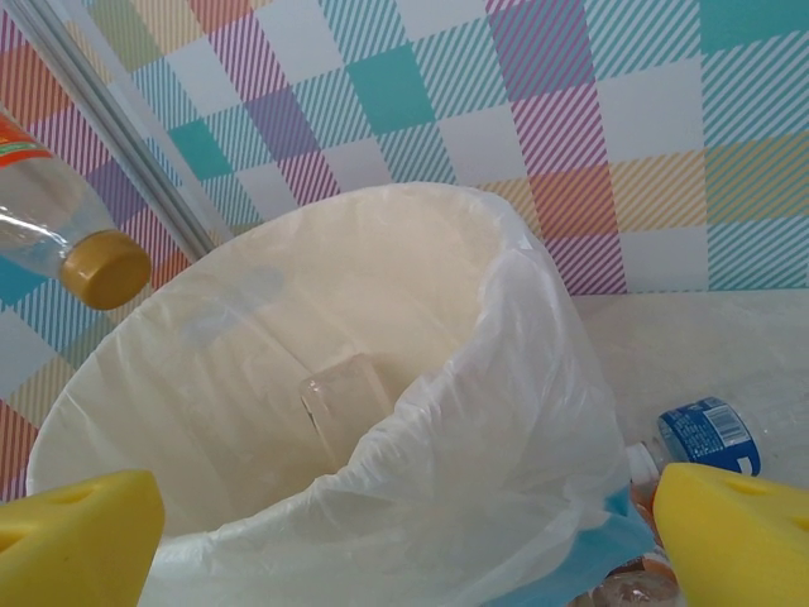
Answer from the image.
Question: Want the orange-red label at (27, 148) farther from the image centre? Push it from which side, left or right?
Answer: right

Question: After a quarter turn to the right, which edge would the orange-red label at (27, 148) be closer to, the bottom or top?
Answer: top

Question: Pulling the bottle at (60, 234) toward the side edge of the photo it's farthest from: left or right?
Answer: right

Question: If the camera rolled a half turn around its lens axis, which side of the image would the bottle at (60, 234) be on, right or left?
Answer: right

